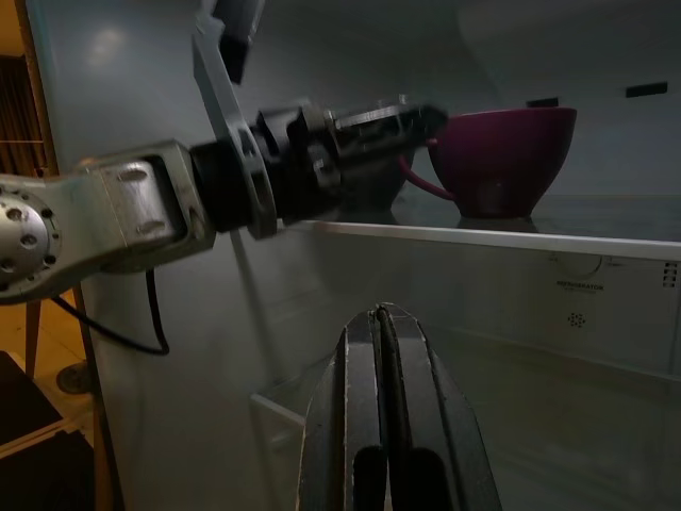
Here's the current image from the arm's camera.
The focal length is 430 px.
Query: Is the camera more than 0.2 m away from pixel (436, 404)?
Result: No.
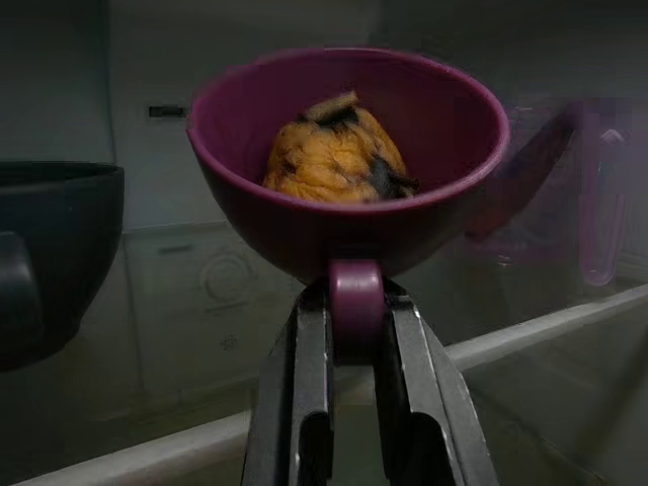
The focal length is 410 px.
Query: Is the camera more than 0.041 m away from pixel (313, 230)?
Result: Yes.
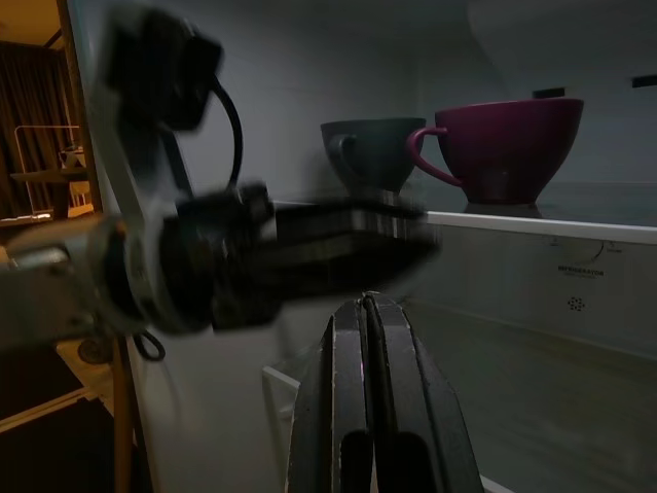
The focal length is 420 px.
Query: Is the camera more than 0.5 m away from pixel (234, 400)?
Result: No.
